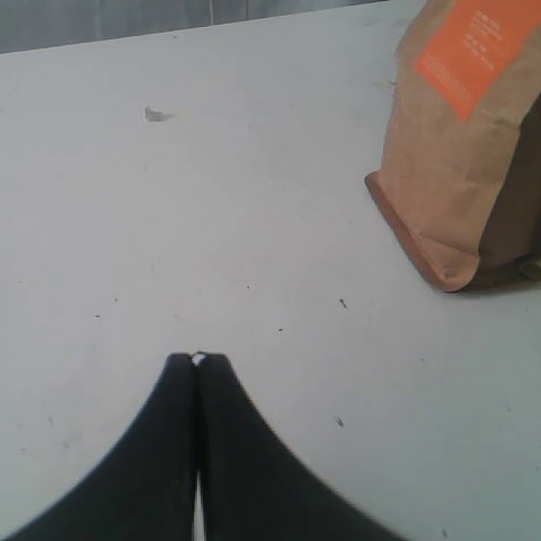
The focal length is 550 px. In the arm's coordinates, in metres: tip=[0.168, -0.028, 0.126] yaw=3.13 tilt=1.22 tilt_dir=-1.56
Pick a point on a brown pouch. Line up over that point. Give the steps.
Brown pouch: pixel (473, 136)
Going straight down, the gripper lands: below the picture
Gap right in the picture ≈ 0.132 m
Gap up in the picture ≈ 0.169 m
Picture right, in the arm's axes = (cos(yaw), sin(yaw)) = (cos(3.13), sin(3.13)) = (-1.000, 0.012)
Picture up, in the arm's axes = (-sin(yaw), cos(yaw)) = (-0.012, -1.000)
Move = gap right × picture right + gap up × picture up = 0.132 × (-1.000, 0.012) + 0.169 × (-0.012, -1.000) = (-0.134, -0.167) m
Goal = tip + move = (0.168, -0.028) + (-0.134, -0.167) = (0.034, -0.195) m
Length of the move = √((-0.134)² + (-0.167)²) = 0.214 m
Already lined up (within 0.02 m)? 0.214 ≥ 0.02, so no
